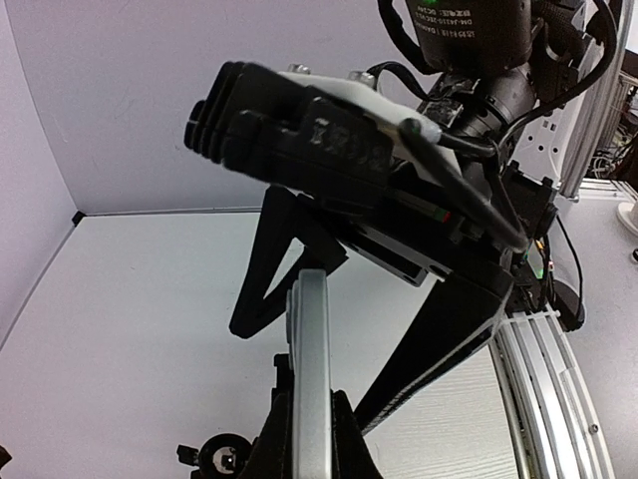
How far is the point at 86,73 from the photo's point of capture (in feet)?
1.442

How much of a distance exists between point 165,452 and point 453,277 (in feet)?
1.124

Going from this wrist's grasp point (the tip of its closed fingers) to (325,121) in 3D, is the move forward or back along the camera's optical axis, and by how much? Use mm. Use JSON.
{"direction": "back", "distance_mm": 24}

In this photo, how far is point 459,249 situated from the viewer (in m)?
0.110

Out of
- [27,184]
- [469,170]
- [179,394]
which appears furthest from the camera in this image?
[27,184]

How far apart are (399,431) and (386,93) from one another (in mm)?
454

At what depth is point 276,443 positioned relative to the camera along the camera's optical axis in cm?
6.6

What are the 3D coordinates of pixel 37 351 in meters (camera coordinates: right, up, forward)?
(-0.398, -0.172, 0.365)

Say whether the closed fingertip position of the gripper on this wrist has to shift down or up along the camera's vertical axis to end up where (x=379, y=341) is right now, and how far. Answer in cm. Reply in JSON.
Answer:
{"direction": "down", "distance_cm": 7.5}

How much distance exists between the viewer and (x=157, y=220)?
0.581 m

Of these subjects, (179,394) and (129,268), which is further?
(129,268)

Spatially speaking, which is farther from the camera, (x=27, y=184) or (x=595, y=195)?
(x=595, y=195)

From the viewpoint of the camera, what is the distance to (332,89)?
0.070 metres

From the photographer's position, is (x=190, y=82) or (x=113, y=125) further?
(x=113, y=125)

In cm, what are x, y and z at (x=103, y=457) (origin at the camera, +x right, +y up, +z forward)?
(-22.8, -24.6, 27.0)

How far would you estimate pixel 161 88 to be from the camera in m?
0.471

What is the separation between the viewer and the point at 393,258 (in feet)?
0.569

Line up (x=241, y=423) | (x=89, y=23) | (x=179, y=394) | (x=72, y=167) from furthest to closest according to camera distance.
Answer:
(x=72, y=167) → (x=89, y=23) → (x=179, y=394) → (x=241, y=423)

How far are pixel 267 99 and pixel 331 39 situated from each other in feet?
1.454

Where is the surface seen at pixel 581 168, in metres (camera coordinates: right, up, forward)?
(0.540, 0.130, 0.517)

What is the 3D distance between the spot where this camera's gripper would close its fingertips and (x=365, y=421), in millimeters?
33

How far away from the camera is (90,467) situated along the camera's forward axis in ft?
0.846

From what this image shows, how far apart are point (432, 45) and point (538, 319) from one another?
1.309ft

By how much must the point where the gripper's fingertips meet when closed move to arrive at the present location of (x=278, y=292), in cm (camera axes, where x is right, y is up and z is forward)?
(-1.7, 2.1, 8.8)

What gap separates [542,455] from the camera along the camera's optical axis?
0.243 metres

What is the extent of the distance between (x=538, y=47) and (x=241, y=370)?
15.61 inches

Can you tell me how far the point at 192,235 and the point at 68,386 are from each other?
312mm
